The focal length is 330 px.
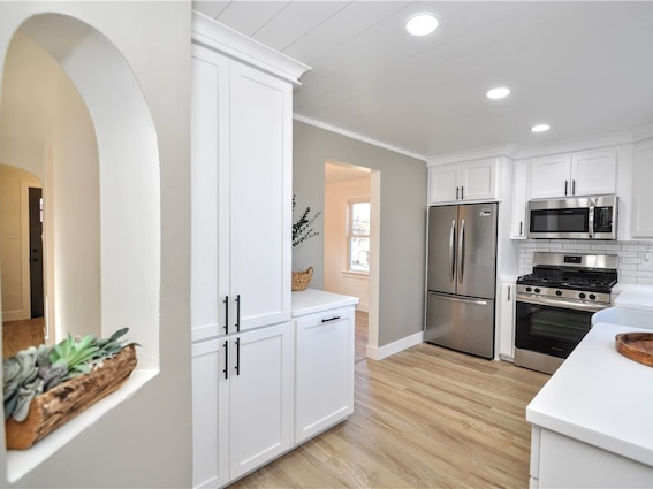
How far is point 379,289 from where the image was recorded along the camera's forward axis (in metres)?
3.63

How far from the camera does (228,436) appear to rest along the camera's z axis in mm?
1760

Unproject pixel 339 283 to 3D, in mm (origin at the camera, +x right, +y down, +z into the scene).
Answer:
(264, 753, 6335)

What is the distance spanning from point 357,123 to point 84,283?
7.69 ft

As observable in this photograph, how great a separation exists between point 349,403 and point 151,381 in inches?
66.2

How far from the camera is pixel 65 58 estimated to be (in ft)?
3.42

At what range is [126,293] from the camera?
128 centimetres

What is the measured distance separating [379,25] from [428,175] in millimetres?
2837

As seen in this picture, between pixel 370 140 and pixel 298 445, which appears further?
pixel 370 140

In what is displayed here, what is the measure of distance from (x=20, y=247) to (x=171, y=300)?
236 inches

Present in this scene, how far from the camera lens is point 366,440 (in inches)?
88.7

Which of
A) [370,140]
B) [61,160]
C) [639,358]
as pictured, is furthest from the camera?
[370,140]

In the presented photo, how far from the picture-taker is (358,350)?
13.2ft

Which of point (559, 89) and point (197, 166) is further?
point (559, 89)

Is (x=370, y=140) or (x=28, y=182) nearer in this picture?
(x=370, y=140)

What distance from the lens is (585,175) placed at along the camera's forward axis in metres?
3.27

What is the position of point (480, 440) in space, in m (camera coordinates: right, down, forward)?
(1.08, 1.36, 2.24)

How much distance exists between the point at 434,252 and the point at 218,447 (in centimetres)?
319

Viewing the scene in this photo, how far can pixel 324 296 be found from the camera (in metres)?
2.46

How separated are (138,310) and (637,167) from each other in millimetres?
4099

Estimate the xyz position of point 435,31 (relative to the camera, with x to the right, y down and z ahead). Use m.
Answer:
(0.54, -1.05, 1.60)

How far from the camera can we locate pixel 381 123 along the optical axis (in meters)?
2.96

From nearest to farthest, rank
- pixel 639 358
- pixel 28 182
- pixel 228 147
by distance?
pixel 639 358
pixel 228 147
pixel 28 182
